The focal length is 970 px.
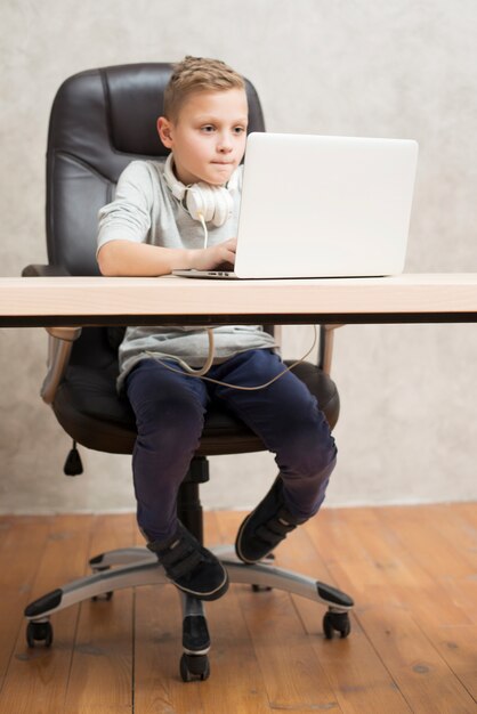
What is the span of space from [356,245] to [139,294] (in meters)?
0.35

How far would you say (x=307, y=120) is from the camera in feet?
8.32

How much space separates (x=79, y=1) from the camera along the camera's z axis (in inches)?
95.0

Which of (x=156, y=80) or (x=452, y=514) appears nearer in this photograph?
(x=156, y=80)

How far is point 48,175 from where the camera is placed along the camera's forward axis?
76.0 inches

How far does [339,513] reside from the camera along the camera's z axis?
2.62 m

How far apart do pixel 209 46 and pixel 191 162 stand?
0.91 meters

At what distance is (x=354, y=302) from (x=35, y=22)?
1686 mm

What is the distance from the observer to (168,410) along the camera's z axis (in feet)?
5.03

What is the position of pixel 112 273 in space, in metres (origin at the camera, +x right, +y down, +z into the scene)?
(-0.19, -0.12, 1.45)

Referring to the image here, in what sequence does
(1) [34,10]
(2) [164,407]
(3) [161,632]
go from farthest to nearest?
1. (1) [34,10]
2. (3) [161,632]
3. (2) [164,407]

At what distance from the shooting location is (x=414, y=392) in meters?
2.69

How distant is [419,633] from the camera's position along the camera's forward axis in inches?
72.5

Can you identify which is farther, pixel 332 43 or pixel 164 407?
pixel 332 43

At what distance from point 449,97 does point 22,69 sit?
1109mm

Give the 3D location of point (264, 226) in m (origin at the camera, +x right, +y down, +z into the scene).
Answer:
(0.03, -0.16, 1.19)

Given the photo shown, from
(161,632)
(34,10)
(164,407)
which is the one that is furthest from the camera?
(34,10)

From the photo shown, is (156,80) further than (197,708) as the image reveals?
Yes

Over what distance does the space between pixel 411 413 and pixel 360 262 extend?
4.93 ft

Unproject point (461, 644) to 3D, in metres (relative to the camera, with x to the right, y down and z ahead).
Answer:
(0.41, 0.53, 1.79)

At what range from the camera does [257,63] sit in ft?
8.18

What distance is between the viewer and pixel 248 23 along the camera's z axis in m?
2.47

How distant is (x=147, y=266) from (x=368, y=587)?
999mm
